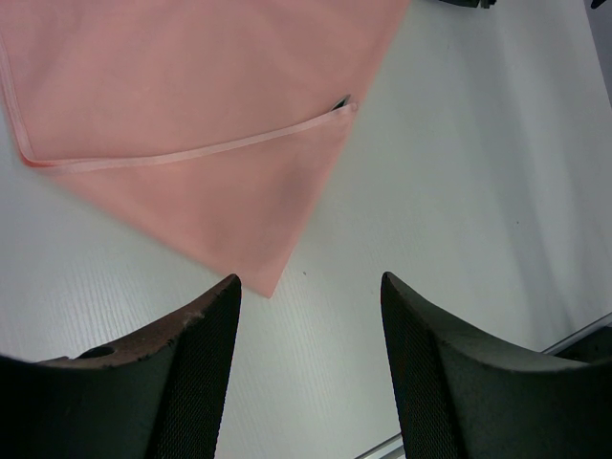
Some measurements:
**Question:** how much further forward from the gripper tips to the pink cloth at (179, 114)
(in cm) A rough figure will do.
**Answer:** 23 cm

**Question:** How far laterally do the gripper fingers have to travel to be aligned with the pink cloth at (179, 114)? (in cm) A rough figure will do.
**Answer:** left by 12 cm

